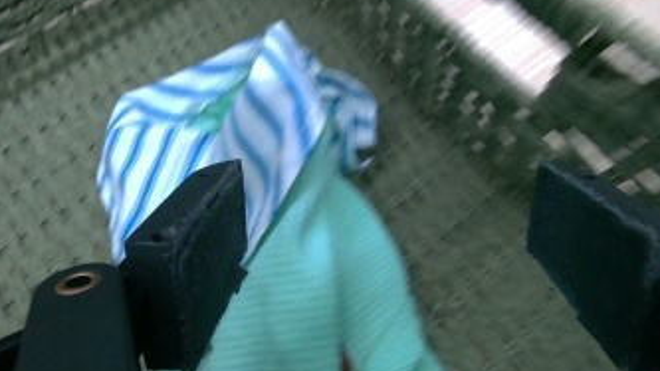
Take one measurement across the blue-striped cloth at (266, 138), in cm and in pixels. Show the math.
Actual size ≈ 12.4 cm
Endpoints: (109, 213), (367, 91)
Size in the image = sqrt((367 - 109)^2 + (213 - 91)^2) = 285 px
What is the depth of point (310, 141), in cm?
15.1
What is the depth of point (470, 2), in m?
0.256
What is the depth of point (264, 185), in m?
0.153
